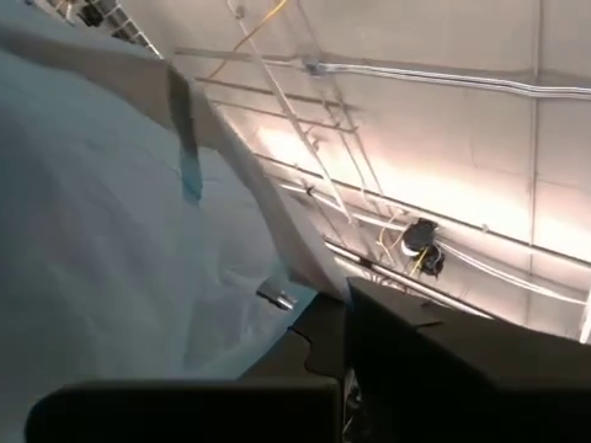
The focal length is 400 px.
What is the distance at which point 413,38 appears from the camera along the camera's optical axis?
231.8 cm

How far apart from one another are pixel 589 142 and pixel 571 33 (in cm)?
68.1

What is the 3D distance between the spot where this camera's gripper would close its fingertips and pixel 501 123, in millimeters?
2727

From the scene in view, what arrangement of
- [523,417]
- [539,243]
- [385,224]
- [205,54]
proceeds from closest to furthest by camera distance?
1. [523,417]
2. [539,243]
3. [205,54]
4. [385,224]

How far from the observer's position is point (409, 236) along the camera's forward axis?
4195mm

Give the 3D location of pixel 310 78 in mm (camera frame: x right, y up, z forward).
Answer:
(125, 1150, 3196)

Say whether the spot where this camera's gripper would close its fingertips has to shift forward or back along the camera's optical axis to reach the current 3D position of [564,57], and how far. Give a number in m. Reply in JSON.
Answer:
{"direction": "forward", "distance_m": 1.778}

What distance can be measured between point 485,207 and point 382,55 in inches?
59.94

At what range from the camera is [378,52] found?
8.390ft

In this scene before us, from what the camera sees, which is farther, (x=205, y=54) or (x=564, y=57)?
(x=205, y=54)

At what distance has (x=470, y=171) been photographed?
297.3 cm

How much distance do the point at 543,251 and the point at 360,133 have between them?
180.8 centimetres

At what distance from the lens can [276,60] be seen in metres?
3.270

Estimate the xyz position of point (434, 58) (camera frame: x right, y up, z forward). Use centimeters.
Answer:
(82.4, 96.9, 234.1)

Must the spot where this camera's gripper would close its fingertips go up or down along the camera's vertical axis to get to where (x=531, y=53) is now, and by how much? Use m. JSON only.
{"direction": "up", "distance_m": 0.865}

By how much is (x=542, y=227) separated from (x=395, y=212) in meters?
1.527

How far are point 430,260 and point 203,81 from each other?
3099 mm

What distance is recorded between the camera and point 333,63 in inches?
114.32

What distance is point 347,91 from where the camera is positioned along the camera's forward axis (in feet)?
10.023

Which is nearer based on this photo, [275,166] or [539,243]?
[539,243]

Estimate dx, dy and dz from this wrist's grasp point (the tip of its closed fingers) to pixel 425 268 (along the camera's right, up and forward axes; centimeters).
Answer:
(141.8, -50.3, 423.4)

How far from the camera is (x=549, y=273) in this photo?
3419mm

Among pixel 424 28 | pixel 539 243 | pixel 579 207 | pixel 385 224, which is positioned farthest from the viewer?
pixel 385 224

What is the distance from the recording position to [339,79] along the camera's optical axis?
3.008 m

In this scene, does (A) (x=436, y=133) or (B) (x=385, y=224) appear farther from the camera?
(B) (x=385, y=224)

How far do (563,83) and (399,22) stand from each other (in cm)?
93.3

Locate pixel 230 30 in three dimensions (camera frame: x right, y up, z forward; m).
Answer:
(-0.524, 1.558, 3.249)
